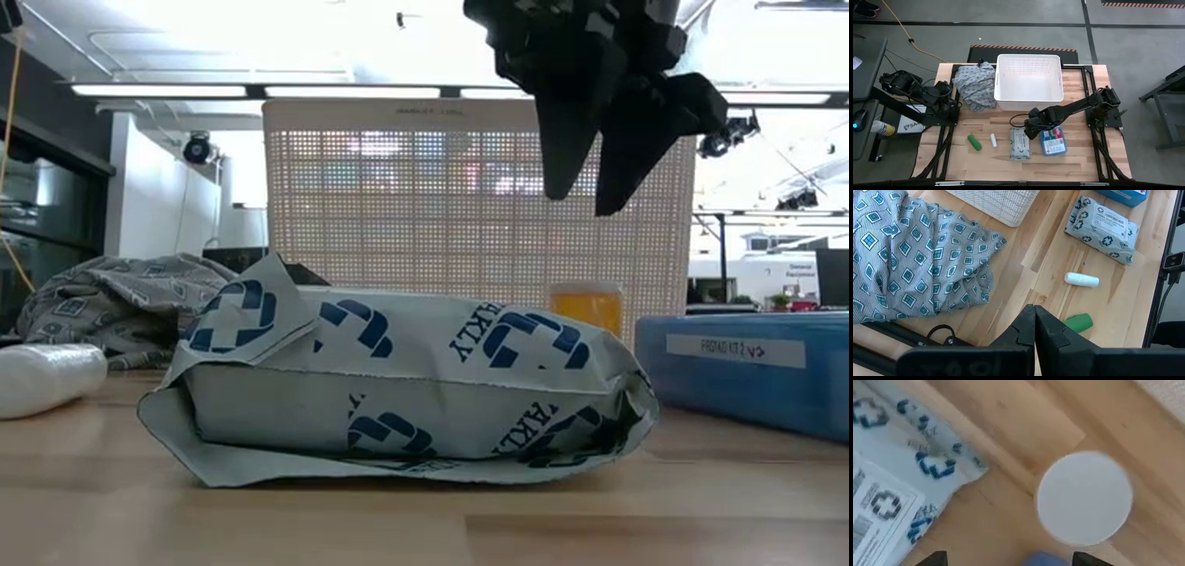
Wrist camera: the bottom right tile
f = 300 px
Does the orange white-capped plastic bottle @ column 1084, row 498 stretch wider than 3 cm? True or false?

true

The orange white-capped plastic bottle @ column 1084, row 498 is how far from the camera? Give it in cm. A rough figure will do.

14 cm

